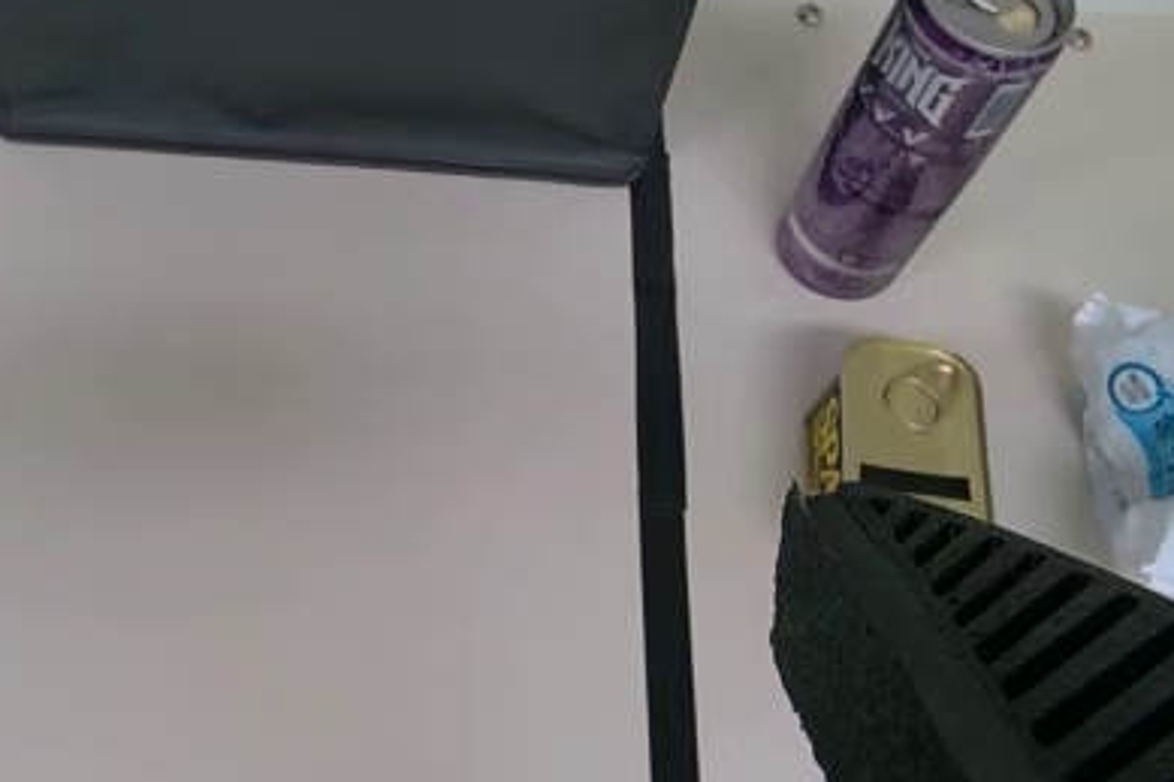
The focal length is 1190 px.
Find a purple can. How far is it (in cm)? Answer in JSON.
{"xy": [976, 31], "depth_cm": 39.2}
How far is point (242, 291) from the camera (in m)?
0.50
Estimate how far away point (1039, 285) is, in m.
0.53
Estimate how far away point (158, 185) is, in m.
0.52
